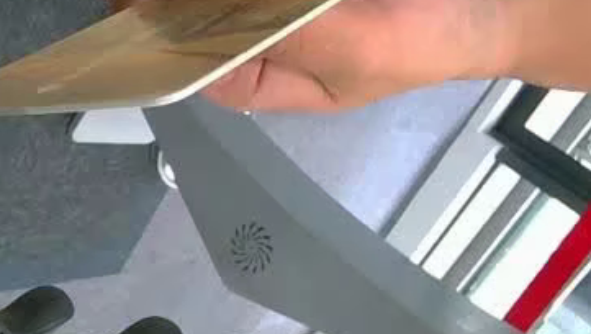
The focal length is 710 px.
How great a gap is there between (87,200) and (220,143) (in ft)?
1.866

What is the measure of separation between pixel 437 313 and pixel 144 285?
4.105 feet

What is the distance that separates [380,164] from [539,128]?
832mm

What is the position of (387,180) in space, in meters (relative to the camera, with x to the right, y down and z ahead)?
(0.363, 0.052, 3.111)

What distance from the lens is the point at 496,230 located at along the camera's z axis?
3.741 meters

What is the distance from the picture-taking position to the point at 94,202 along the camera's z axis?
5.705ft

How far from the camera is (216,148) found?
1.304m

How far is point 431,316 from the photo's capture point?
1.143 meters

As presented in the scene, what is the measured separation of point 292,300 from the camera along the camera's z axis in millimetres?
1238

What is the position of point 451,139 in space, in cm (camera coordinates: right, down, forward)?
(65.9, -12.7, 331.8)

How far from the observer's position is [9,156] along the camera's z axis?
4.659 feet

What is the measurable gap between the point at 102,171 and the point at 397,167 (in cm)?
166.7

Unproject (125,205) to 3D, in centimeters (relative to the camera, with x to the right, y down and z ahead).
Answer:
(-45.1, 10.3, 184.0)

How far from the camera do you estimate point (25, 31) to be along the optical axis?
4.057 ft

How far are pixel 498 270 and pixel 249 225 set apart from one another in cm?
271.7

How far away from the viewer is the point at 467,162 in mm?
3415

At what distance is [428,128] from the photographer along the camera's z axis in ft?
10.008
